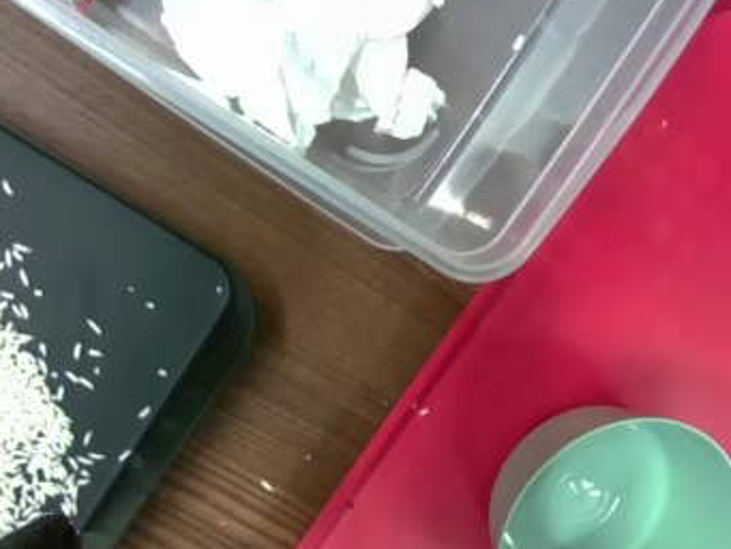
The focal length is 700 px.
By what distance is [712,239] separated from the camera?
32.1 cm

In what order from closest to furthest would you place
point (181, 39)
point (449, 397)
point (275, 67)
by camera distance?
1. point (275, 67)
2. point (181, 39)
3. point (449, 397)

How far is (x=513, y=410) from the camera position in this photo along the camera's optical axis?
322 millimetres

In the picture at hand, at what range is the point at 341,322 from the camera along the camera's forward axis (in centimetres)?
30.4

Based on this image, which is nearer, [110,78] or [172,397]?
[110,78]

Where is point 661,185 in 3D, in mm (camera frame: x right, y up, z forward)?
(137, 41, 312)

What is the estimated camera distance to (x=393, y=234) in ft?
0.630

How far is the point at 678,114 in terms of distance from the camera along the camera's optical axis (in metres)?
0.307

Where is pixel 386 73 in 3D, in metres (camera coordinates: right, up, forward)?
(0.008, 0.073, 0.257)

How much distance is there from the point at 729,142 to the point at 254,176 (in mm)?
217

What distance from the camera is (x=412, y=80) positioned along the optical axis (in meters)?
0.263

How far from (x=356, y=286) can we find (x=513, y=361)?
0.082 m

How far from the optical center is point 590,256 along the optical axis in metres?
0.313

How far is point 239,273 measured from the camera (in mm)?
293

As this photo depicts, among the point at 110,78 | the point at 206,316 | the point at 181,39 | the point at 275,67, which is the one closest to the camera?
the point at 275,67

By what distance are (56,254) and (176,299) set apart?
4.7cm

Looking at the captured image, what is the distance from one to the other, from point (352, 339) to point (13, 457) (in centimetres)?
14.6

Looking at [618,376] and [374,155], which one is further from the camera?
[618,376]

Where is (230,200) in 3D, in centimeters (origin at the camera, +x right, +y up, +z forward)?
(-5.4, 3.0, 28.8)

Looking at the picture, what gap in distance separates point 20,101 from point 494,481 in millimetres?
256

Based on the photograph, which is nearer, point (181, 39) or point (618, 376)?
point (181, 39)

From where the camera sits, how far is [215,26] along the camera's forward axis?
24.1 centimetres

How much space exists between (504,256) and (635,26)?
0.086 metres
